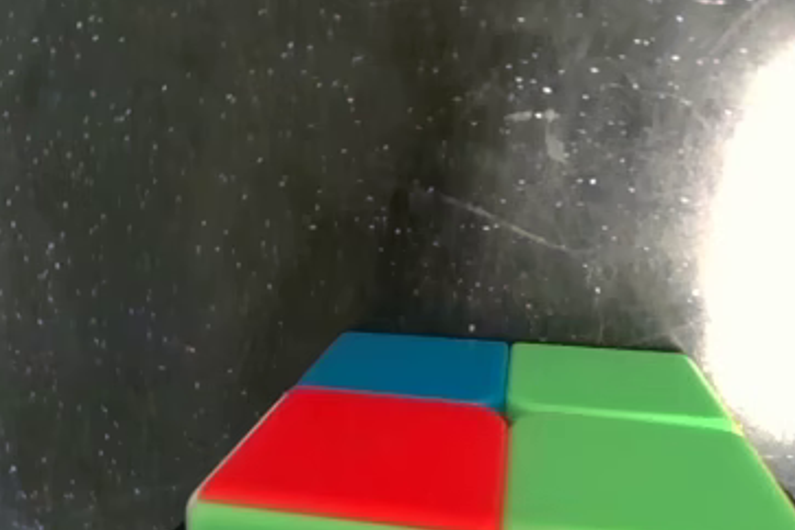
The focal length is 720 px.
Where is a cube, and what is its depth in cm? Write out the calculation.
Position in the image: (425, 366)
Edge pixels: (324, 353), (505, 377)
Apparent size = sqrt((505 - 324)**2 + (377 - 353)**2) = 183 px
Actual size ~ 2.3 cm
Depth = focal length * actual size / apparent size = 720 * 2.3 / 183 = 9.0 cm
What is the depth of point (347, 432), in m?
0.072
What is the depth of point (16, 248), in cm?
11.1
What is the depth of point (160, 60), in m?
0.102
